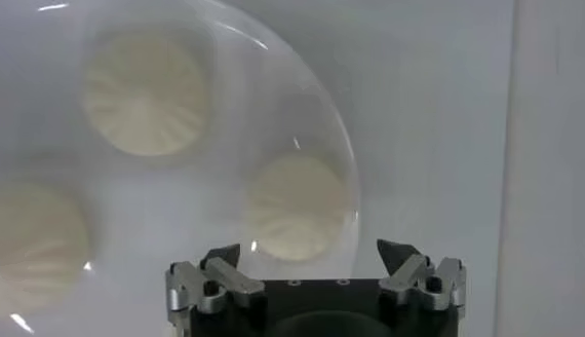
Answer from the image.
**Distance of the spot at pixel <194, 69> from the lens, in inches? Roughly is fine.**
approximately 10 inches

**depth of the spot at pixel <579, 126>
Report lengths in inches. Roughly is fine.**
approximately 16 inches

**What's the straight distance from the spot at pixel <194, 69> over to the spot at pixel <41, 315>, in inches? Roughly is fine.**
approximately 8 inches

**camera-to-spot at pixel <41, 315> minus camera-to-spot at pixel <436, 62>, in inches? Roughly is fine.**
approximately -4 inches

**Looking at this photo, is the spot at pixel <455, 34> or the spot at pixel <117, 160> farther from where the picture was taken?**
the spot at pixel <455, 34>

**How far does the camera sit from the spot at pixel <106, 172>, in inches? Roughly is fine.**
approximately 9 inches

